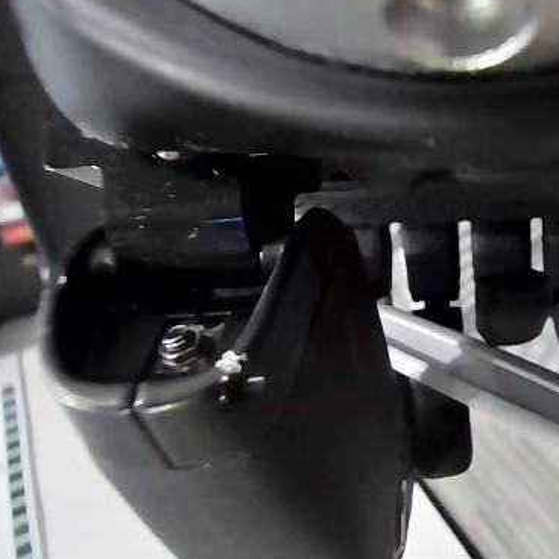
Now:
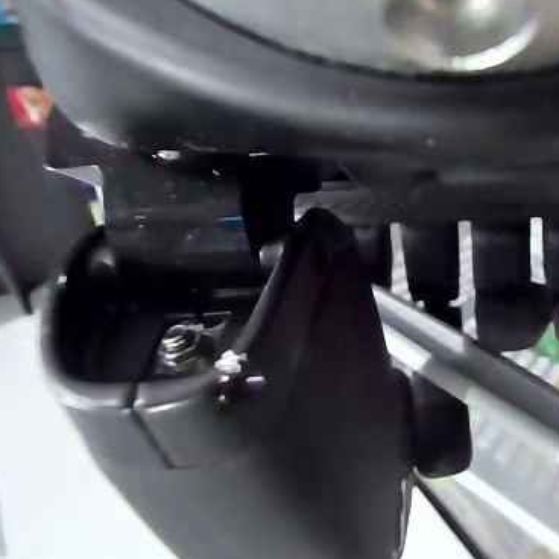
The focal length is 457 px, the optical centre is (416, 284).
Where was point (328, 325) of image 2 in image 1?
on the gripper
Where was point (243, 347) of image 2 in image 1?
on the gripper
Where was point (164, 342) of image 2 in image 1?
on the gripper
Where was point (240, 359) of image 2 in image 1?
on the gripper
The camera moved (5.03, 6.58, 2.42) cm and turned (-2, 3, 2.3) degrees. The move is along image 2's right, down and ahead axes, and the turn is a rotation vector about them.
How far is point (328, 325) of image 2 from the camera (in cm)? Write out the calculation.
In image 1: it moves with the camera, so can't triangulate
Depth ~ 6.5 cm
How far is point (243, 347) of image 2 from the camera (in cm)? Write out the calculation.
In image 1: it moves with the camera, so can't triangulate
Depth ~ 5.0 cm
